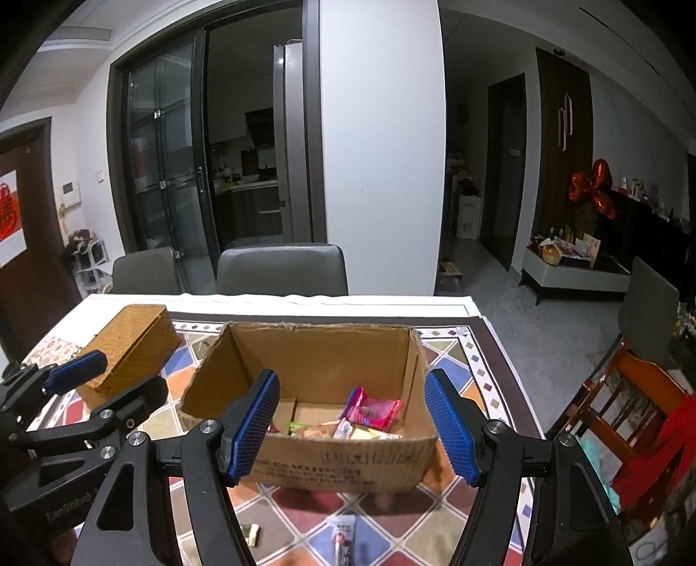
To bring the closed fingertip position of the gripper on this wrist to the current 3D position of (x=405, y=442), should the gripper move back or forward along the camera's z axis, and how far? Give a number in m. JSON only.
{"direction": "forward", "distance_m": 0.048}

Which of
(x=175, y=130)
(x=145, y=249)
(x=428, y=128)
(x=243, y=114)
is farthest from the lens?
(x=243, y=114)

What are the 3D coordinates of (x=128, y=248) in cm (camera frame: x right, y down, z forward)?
(-165.6, -38.3, 145.2)

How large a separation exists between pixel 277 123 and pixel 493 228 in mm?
2648

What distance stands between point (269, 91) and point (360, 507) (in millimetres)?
3757

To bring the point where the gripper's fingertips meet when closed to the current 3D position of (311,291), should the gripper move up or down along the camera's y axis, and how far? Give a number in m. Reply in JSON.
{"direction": "up", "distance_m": 0.058}

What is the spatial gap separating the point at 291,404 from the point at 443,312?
0.395 m

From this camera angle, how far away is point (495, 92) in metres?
2.072

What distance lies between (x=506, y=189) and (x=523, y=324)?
5.344ft

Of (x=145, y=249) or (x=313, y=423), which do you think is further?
(x=145, y=249)

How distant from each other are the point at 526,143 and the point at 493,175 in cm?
87.4

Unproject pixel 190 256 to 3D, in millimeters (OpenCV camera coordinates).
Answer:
(-1121, -301, 1607)

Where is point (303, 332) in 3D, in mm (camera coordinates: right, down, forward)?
(-56, 38, 309)

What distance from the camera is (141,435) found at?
6.0cm

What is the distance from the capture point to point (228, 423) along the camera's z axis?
7.7 cm

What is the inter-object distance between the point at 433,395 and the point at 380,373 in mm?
237

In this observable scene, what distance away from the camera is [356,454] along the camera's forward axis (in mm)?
189

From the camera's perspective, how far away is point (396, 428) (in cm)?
33.3

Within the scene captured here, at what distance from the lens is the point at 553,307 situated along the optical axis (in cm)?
185.7

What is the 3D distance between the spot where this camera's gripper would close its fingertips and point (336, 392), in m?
0.250

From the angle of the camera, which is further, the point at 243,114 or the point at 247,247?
the point at 243,114

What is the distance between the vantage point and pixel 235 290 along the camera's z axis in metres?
0.701

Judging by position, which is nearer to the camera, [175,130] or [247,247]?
[247,247]

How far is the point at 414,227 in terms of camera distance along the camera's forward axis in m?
1.309

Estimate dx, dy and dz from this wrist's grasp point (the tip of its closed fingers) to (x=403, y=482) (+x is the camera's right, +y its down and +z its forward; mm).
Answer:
(52, 150, 97)

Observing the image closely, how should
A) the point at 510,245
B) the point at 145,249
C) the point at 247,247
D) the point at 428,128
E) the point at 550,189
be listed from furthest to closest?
the point at 510,245 → the point at 550,189 → the point at 145,249 → the point at 428,128 → the point at 247,247

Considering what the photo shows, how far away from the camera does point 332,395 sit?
0.362 m
